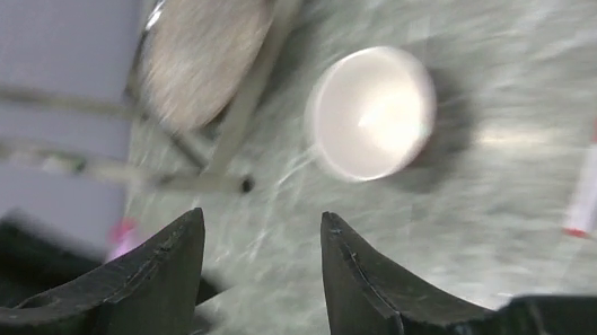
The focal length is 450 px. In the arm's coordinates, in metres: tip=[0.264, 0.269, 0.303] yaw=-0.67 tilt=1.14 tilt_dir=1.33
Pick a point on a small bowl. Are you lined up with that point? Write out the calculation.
Small bowl: pixel (371, 106)
Spot straight below the gripper: (513, 217)
Error right in the image ~ -0.116 m
Error up in the image ~ 0.108 m
Image right, in the arm's axes = (cos(yaw), sin(yaw)) = (cos(-0.67), sin(-0.67)) = (0.784, -0.621)
Image up, in the arm's axes = (-sin(yaw), cos(yaw)) = (0.621, 0.784)
Move = error right * image right + error up * image up = -0.116 * (0.784, -0.621) + 0.108 * (0.621, 0.784) = (-0.024, 0.157) m
Target = tip + move = (0.264, 0.269) + (-0.024, 0.157) = (0.240, 0.426) m
Length of the move = sqrt((-0.024)**2 + 0.157**2) = 0.159 m
Lined up (within 0.02 m)? 0.159 >= 0.02, so no
